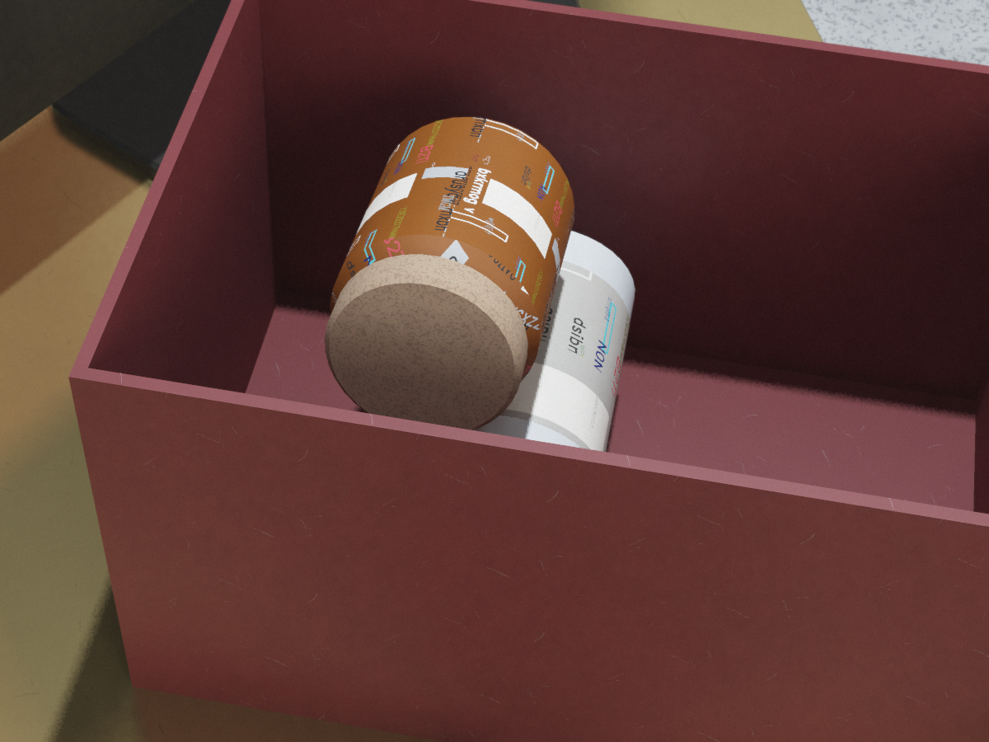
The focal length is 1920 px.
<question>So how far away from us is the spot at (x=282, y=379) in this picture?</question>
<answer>The distance between the camera and the spot at (x=282, y=379) comes out to 77.9 centimetres.</answer>
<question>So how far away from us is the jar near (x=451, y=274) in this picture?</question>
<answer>The distance between the camera and the jar near (x=451, y=274) comes out to 59.7 centimetres.</answer>
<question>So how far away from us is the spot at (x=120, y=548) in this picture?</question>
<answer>The distance between the camera and the spot at (x=120, y=548) comes out to 62.2 centimetres.</answer>
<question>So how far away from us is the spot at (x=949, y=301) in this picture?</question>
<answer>The distance between the camera and the spot at (x=949, y=301) comes out to 74.5 centimetres.</answer>
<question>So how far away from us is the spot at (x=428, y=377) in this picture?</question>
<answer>The distance between the camera and the spot at (x=428, y=377) comes out to 61.6 centimetres.</answer>
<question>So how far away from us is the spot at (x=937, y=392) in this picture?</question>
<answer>The distance between the camera and the spot at (x=937, y=392) comes out to 78.5 centimetres.</answer>
